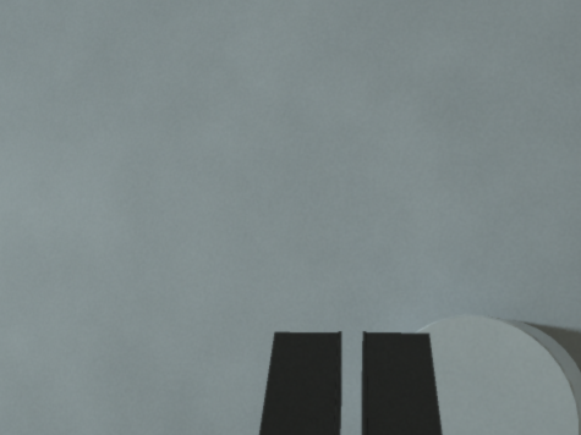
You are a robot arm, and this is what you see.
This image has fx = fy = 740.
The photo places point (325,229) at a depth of 7.0 in.
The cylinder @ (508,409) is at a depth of 5.0 in.
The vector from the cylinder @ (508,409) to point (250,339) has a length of 2.9 in.
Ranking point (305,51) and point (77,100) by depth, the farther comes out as point (77,100).
